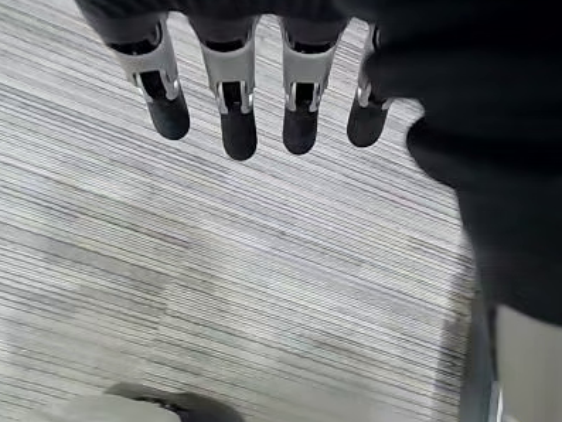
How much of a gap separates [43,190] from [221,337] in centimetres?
29.7

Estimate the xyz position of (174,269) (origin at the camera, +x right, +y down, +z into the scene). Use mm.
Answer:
(-140, 77, 580)

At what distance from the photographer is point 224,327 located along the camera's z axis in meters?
0.579

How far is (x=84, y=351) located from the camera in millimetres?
530

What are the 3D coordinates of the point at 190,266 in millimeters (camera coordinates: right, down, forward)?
(-121, 74, 587)

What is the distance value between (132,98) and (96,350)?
0.341 m

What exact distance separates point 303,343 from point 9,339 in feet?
1.184

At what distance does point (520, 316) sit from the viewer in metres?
0.073

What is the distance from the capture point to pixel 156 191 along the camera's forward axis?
59.8 centimetres

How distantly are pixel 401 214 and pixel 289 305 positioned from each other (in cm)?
23.2

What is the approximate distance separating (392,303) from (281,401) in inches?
8.32

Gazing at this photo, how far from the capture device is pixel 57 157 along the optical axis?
1.877ft

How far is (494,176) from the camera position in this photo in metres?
0.062

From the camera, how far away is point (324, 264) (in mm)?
639

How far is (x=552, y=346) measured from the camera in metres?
0.071

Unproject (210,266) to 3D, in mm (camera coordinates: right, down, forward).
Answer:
(-96, 75, 594)

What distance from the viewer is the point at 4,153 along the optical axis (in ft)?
1.825

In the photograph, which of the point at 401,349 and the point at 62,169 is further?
the point at 401,349

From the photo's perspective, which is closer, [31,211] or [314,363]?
[31,211]

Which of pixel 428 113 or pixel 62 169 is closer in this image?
pixel 428 113

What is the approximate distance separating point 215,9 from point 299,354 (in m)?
0.565

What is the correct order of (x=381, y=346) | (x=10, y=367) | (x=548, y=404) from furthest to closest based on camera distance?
1. (x=381, y=346)
2. (x=10, y=367)
3. (x=548, y=404)

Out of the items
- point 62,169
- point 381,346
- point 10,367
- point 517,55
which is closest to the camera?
point 517,55
